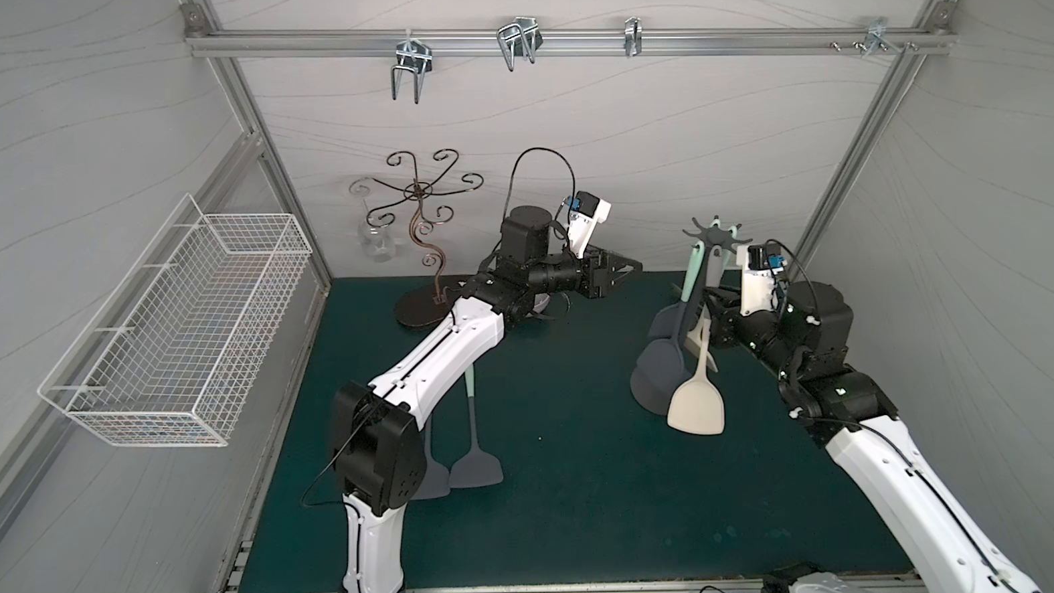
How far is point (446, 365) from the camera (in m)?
0.550
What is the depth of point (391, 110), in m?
0.923
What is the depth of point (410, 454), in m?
0.506
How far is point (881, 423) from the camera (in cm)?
49.4
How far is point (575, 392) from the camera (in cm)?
102.5
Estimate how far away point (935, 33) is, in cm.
79.4
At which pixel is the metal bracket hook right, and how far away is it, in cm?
(877, 29), 77.9 cm
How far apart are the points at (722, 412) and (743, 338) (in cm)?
21.1
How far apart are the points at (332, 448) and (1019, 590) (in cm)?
63.4
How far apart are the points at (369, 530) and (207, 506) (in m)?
0.448
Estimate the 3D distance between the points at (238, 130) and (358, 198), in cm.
25.2
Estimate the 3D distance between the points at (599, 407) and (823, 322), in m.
0.561
